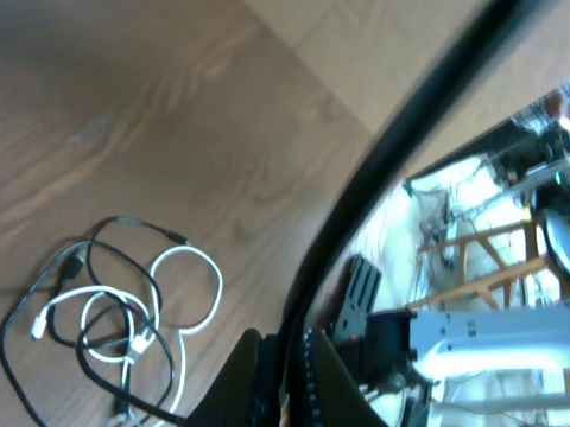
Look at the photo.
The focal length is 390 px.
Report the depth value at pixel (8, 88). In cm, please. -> Depth: 45.1 centimetres.
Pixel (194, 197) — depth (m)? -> Close to 0.541 metres.
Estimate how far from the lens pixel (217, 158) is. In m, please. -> Close to 0.596 metres.
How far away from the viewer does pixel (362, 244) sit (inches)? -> 27.9 inches.
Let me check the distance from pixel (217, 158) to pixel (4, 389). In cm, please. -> Somewhere around 38.2 centimetres.
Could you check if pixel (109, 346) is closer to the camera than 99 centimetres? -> Yes.
